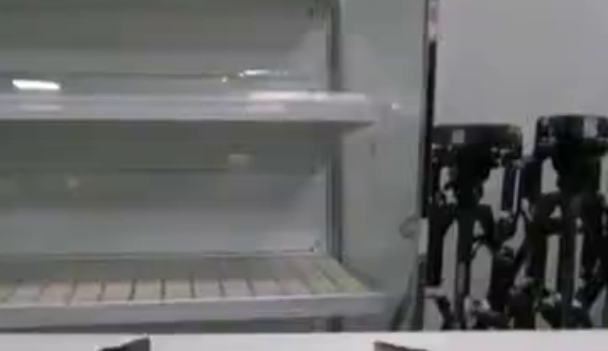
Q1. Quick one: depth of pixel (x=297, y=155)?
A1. 141.5 centimetres from the camera.

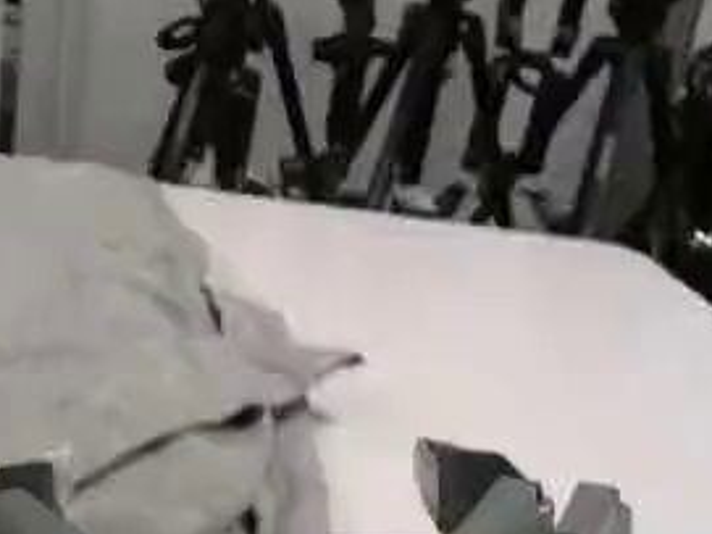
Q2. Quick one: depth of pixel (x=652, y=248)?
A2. 117.0 centimetres from the camera.

